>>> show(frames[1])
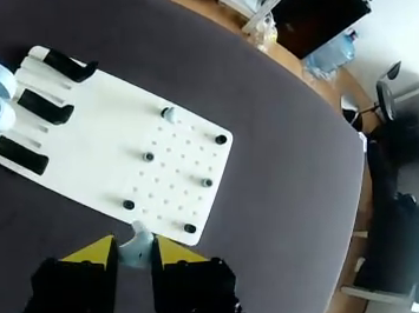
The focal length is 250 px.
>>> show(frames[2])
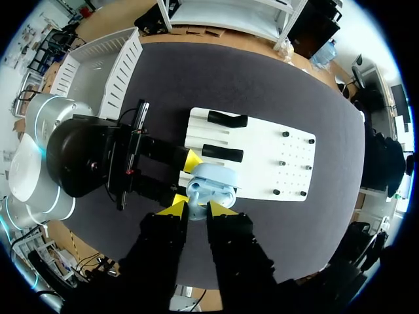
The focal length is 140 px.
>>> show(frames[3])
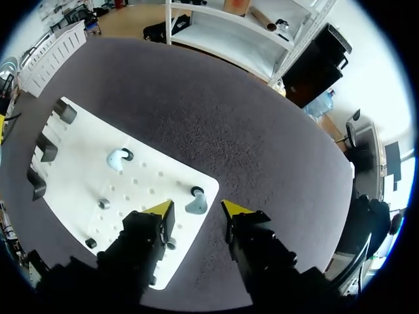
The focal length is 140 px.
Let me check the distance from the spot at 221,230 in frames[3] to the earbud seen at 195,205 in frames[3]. About 2.4in, straight-line.
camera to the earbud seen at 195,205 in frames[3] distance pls Somewhere near 4.1in.
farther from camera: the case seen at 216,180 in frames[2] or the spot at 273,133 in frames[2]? The more distant is the spot at 273,133 in frames[2].
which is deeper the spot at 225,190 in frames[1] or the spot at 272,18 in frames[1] That would be the spot at 272,18 in frames[1].
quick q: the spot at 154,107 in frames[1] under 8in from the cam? No
